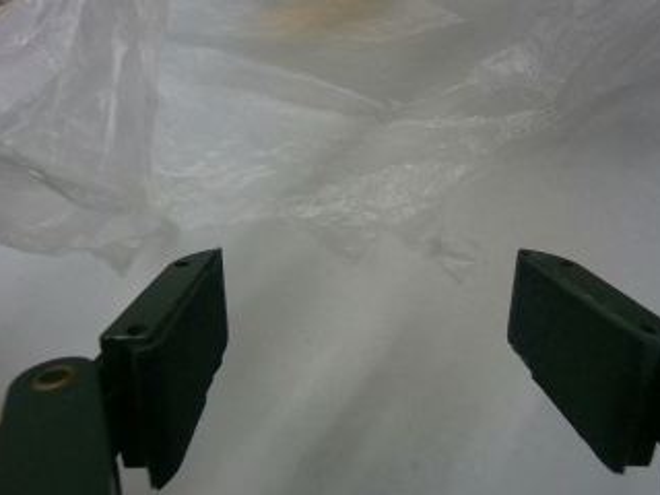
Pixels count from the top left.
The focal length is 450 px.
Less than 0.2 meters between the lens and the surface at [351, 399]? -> yes
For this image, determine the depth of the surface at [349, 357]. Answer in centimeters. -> 16.2 centimeters or so.
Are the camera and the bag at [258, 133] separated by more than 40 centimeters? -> no
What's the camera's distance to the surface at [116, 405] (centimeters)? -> 6.8 centimeters from the camera.
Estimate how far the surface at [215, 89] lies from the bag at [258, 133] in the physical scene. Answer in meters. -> Best guess: 0.049 meters.
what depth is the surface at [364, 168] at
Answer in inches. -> About 8.6 inches.
